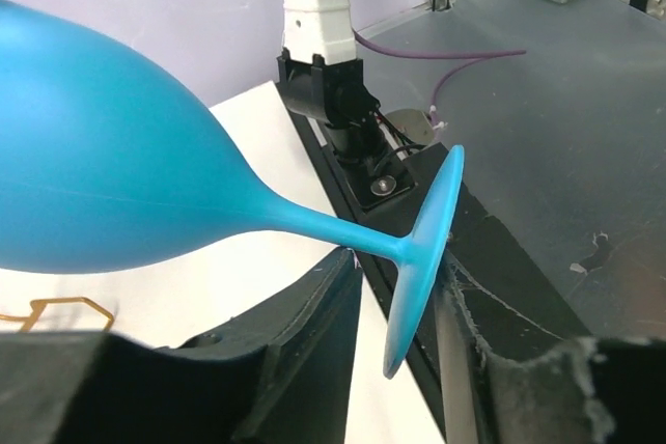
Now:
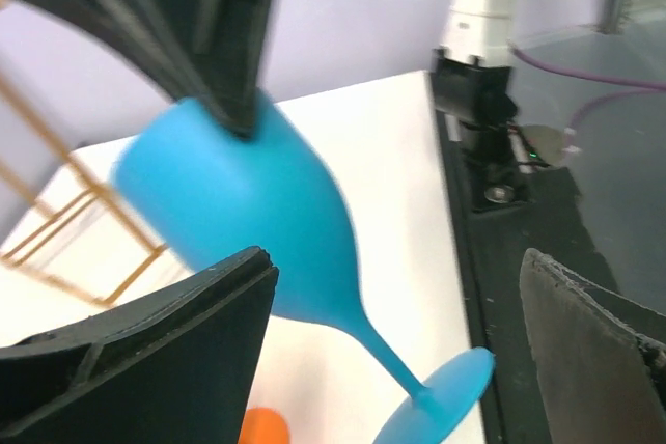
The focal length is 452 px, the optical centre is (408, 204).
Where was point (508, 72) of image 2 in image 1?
[361, 64]
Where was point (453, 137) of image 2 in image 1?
[322, 141]
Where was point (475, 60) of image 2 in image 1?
[319, 59]
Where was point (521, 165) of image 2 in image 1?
[397, 152]
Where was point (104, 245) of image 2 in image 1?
out of view
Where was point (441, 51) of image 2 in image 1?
[285, 53]
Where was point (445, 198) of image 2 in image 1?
[331, 205]
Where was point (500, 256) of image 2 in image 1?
hidden
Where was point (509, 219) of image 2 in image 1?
[399, 208]
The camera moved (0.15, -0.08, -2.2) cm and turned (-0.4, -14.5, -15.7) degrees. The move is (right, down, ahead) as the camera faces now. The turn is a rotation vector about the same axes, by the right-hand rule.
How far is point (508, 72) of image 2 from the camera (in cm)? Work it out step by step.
In image 1: (361, 64)
Lens distortion: small
Without the rotation = (361, 64) rotated by (0.4, 14.5, 15.7) degrees = (516, 66)
Parallax in x = 516 − 508 = 8 px, too small to triangulate
Depth ≈ 48.3 cm
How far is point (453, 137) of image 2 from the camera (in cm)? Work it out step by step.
In image 1: (322, 141)
Lens distortion: small
Without the rotation = (322, 141) rotated by (0.4, 14.5, 15.7) degrees = (456, 133)
Parallax in y = 133 − 137 = -4 px, too small to triangulate
Depth ≈ 64.1 cm
